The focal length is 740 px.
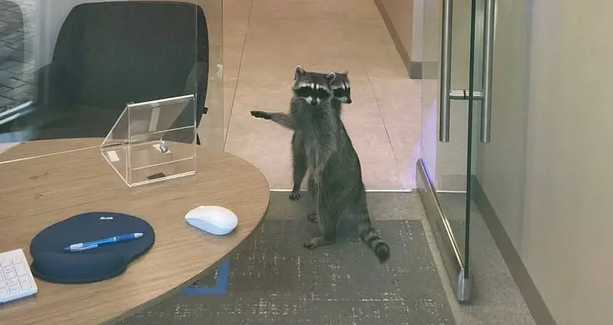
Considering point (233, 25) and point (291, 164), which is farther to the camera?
point (233, 25)

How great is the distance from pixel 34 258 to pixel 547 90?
1.56m

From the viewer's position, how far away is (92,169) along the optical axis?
154 cm

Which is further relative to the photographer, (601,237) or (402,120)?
(402,120)

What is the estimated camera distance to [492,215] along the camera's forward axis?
108 inches

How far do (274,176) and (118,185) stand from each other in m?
1.85

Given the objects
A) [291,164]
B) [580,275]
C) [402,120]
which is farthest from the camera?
[402,120]

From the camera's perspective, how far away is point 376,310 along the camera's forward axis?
2.30 metres

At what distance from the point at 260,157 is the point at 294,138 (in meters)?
0.64

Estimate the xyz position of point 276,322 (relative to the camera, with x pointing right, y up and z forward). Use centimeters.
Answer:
(-9, -49, 225)

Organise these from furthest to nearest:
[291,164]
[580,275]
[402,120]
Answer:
[402,120]
[291,164]
[580,275]

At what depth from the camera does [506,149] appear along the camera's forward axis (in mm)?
2613

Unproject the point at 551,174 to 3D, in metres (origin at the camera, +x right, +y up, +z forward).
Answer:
(0.71, -0.04, 2.14)

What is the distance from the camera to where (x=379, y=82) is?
4.50 meters

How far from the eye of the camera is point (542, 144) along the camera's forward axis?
2.22 meters

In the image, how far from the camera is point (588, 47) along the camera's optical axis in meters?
1.83

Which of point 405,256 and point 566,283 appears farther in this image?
point 405,256

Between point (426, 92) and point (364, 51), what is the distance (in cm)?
201

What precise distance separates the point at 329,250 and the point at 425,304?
472 mm

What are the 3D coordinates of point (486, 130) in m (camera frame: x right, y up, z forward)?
(0.55, 0.10, 2.26)

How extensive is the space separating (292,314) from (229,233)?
1.07m

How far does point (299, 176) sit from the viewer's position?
2969 millimetres

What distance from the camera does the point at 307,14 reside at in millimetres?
6086
